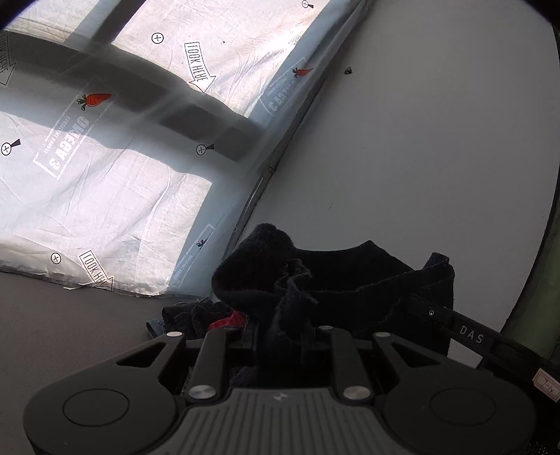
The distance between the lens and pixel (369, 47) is 616 mm.
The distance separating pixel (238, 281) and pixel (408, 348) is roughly 91 mm.
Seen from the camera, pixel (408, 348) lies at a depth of 82 mm.
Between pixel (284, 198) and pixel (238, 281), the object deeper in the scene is pixel (284, 198).
